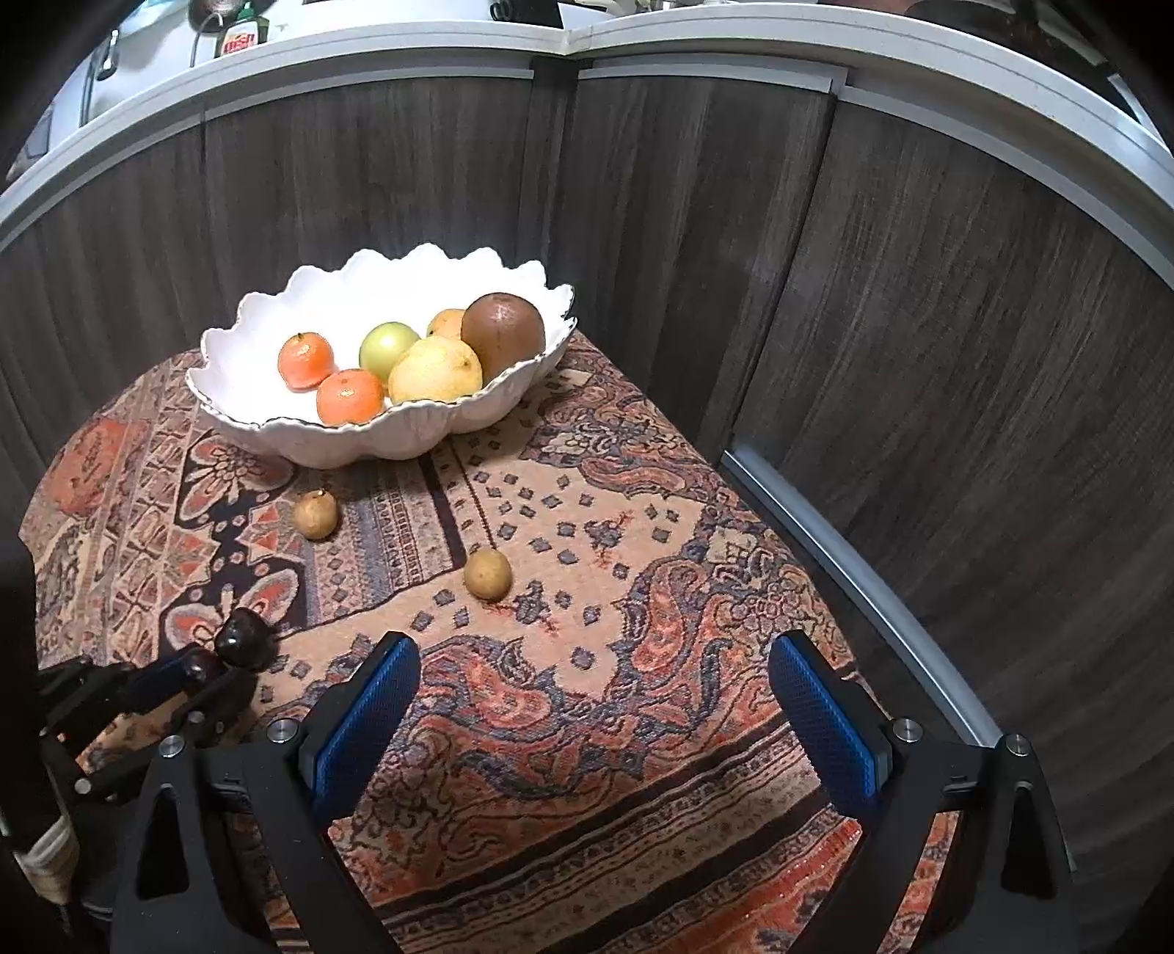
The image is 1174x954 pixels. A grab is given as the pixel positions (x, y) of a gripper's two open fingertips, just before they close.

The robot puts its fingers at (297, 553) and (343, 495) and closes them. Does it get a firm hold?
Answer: Yes

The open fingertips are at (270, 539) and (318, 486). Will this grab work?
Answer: No

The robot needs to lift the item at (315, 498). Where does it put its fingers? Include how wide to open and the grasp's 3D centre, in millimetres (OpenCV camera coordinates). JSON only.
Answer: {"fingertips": [[316, 483], [329, 569]], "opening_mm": 67, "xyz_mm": [-147, 9, 214]}

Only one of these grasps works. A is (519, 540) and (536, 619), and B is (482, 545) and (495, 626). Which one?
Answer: B

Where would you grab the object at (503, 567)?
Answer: [[444, 589], [533, 578]]

